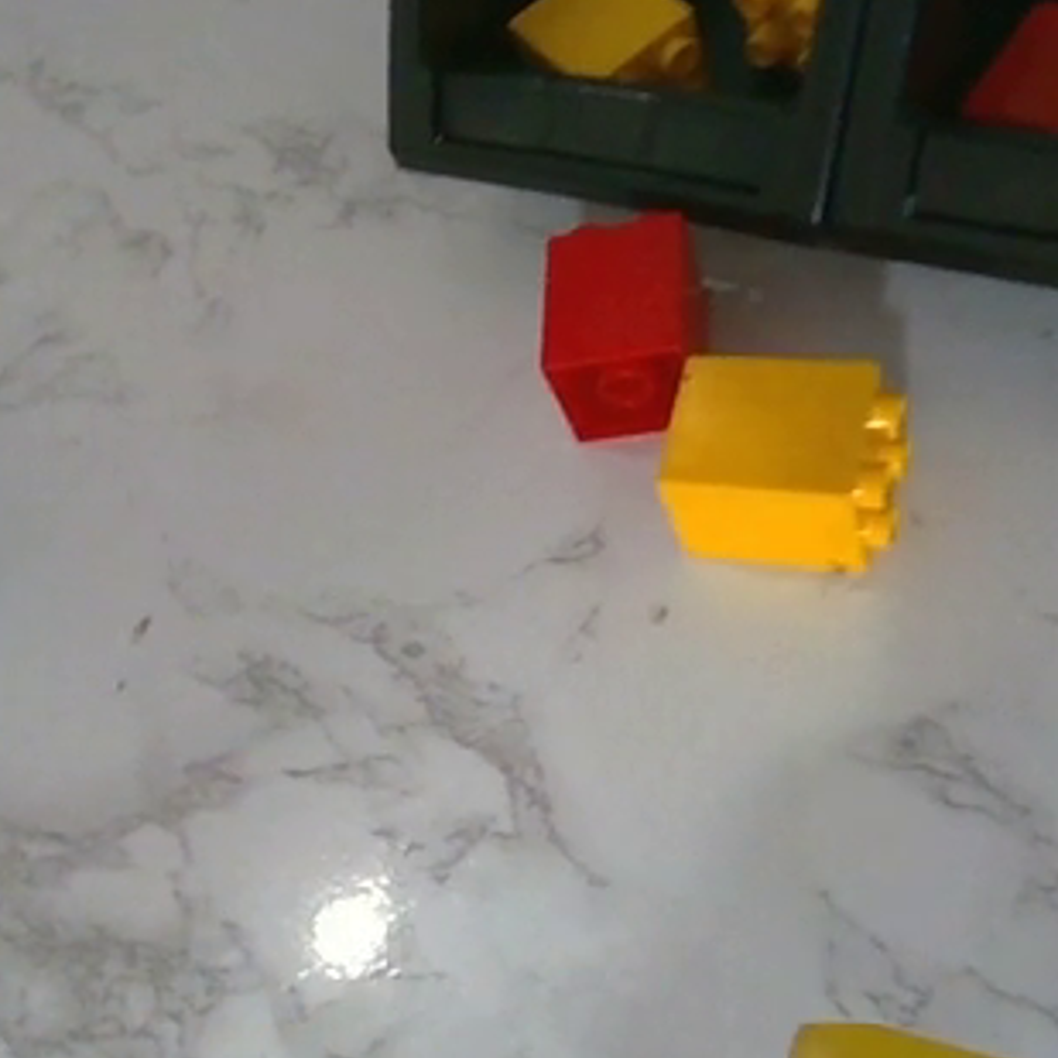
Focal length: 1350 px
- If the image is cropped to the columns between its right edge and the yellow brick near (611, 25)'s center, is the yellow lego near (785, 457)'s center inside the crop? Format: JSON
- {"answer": "yes"}
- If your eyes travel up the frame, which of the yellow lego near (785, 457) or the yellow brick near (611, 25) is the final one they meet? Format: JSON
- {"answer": "the yellow brick"}
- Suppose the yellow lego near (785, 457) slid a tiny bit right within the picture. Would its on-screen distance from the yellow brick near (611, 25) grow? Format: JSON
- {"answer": "yes"}
